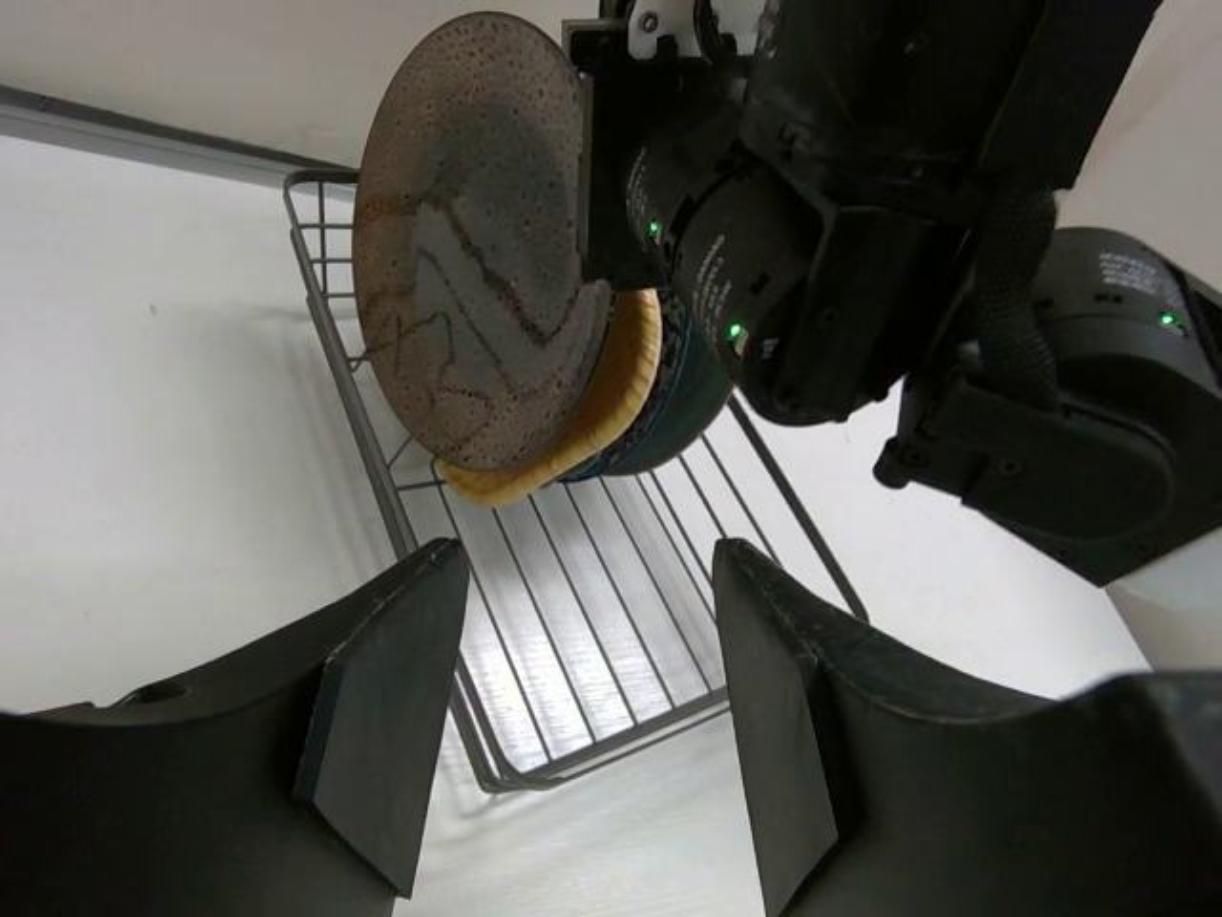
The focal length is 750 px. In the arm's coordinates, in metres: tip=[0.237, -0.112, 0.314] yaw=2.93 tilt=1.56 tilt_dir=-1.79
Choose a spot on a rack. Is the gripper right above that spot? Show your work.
Rack: at (592, 658)
Where the gripper would land: (367, 856)
Error right in the image: about 0.118 m
Error up in the image: about 0.126 m
Image right, in the arm's axes = (cos(yaw), sin(yaw)) = (cos(2.93), sin(2.93)) = (-0.978, 0.210)
Image up, in the arm's axes = (-sin(yaw), cos(yaw)) = (-0.210, -0.978)
Move = error right * image right + error up * image up = 0.118 * (-0.978, 0.210) + 0.126 * (-0.210, -0.978) = (-0.142, -0.098) m
Target = tip + move = (0.237, -0.112) + (-0.142, -0.098) = (0.095, -0.210) m
Distance to move = sqrt((-0.142)^2 + (-0.098)^2) = 0.173 m
Lined up (within 0.02 m)? 0.173 >= 0.02, so no
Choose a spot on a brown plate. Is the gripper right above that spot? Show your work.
Brown plate: at (482, 319)
Where the gripper would land: (367, 856)
Error right in the image: about -0.005 m (as if seen from straight overhead; perspective puts the point's pixel right of the landing spot)
Error up in the image: about 0.247 m
Image right, in the arm's axes = (cos(yaw), sin(yaw)) = (cos(2.93), sin(2.93)) = (-0.978, 0.210)
Image up, in the arm's axes = (-sin(yaw), cos(yaw)) = (-0.210, -0.978)
Move = error right * image right + error up * image up = -0.005 * (-0.978, 0.210) + 0.247 * (-0.210, -0.978) = (-0.047, -0.243) m
Target = tip + move = (0.237, -0.112) + (-0.047, -0.243) = (0.190, -0.355) m
Distance to move = sqrt((-0.047)^2 + (-0.243)^2) = 0.248 m
Lined up (within 0.02 m)? 0.248 >= 0.02, so no
